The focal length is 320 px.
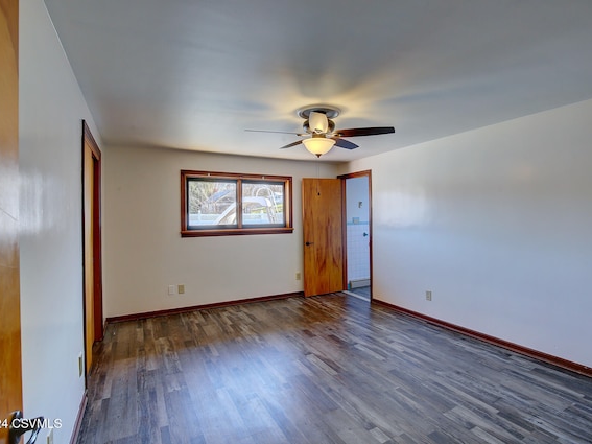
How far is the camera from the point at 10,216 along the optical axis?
2.38 feet

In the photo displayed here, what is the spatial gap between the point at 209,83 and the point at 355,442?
2.56 m

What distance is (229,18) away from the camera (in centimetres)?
155

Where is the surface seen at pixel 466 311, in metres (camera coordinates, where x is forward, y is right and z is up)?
(3.65, 2.00, -1.05)

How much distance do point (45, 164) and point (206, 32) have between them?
1.02 meters

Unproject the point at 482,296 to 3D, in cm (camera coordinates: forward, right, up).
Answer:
(348, 209, -83)

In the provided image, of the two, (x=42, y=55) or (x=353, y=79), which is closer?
(x=42, y=55)

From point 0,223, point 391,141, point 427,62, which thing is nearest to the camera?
point 0,223

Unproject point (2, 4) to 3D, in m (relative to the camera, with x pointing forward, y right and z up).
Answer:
(0.70, -0.63, 0.47)

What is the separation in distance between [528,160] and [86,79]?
385cm

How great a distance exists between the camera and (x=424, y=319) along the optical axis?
4156 mm

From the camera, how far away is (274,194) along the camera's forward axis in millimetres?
5378

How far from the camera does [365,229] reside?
6.20 meters

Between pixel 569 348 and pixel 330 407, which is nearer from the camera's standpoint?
pixel 330 407

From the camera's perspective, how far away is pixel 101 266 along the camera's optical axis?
3.85 meters

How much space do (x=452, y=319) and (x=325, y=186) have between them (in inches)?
115

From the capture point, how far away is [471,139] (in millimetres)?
3571

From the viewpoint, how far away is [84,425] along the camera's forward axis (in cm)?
214

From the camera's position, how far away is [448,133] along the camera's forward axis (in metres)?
3.68

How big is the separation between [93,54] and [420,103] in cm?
240

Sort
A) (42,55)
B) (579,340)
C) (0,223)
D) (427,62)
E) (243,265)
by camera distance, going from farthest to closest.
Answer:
(243,265) → (579,340) → (427,62) → (42,55) → (0,223)

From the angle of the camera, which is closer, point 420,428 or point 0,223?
point 0,223

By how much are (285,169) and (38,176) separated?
413 centimetres
